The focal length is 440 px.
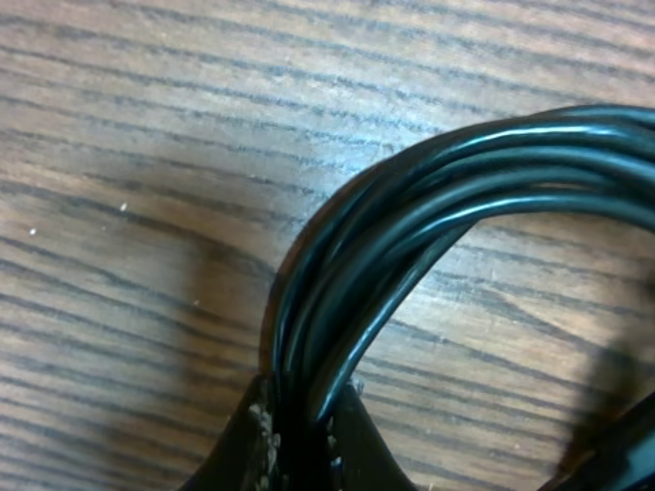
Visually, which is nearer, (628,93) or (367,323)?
(367,323)

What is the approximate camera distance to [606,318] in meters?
0.115

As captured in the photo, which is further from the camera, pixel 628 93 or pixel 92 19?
pixel 628 93

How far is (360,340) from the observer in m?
0.090

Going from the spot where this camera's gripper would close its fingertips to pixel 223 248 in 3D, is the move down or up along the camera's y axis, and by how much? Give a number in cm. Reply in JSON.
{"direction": "up", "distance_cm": 3.3}

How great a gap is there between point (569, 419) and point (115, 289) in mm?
115

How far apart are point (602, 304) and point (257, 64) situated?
0.344 ft

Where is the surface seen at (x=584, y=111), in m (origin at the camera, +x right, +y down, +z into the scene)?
(0.064, -0.033, 0.111)

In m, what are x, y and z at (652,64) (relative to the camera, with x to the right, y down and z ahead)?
(0.086, -0.048, 0.119)

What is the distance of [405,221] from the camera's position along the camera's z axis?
93mm

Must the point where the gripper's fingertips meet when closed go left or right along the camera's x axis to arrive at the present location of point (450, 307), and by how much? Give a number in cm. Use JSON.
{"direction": "right", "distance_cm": 3.4}

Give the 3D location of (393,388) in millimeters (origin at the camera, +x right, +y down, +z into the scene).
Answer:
(16, 34, 106)

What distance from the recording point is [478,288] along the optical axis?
4.33 inches

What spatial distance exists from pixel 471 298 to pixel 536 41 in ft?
0.222

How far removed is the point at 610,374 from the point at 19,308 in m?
0.142

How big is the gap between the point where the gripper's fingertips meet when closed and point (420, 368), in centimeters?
3.0

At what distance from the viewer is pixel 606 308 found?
0.115 meters

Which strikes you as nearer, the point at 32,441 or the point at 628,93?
the point at 32,441

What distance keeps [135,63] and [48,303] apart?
5.7 cm

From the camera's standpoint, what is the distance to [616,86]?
117 mm

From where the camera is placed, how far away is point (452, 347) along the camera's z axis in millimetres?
109

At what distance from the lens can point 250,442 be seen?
0.214 ft

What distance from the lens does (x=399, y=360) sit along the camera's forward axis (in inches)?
4.19

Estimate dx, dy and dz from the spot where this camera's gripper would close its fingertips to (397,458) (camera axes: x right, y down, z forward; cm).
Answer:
(2.1, 1.7, 1.1)

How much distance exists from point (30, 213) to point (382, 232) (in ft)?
0.251
